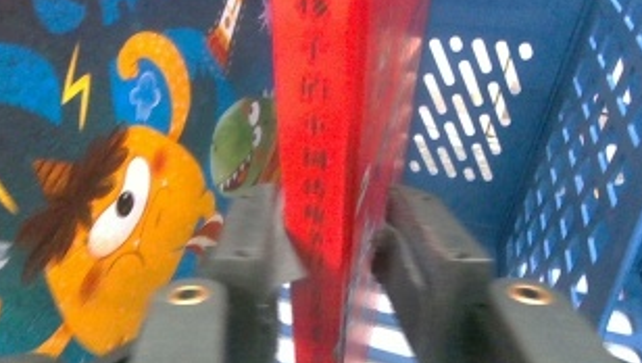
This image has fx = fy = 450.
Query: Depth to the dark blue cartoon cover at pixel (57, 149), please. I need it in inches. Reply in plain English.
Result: 4.6 inches or so.
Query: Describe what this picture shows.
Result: A gripper's two dark fingers are on either side of a red, book-like item with dark characters along its edge, with a colourful cartoon picture on the left and a blue plastic basket on the right.
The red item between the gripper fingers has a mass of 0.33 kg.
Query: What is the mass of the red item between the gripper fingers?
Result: The red item has a mass of 0.33 kg.
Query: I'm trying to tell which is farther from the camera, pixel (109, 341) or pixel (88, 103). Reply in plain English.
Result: Probably pixel (109, 341).
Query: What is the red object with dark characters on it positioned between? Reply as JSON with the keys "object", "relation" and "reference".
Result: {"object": "red object with dark characters", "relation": "between", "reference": "the two gripper fingers"}
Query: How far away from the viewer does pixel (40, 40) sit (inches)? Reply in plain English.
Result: Approximately 4.2 inches.
